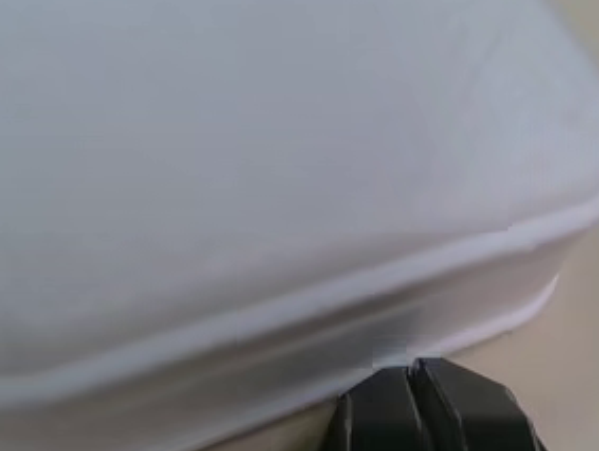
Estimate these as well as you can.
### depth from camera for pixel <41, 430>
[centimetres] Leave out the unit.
7.0

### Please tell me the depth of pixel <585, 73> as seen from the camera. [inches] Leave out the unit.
3.8

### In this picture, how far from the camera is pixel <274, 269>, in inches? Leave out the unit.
3.0

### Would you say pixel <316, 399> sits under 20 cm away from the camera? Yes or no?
yes

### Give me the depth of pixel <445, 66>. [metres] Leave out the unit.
0.091

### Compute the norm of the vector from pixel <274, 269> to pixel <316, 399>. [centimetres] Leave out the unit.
2.1

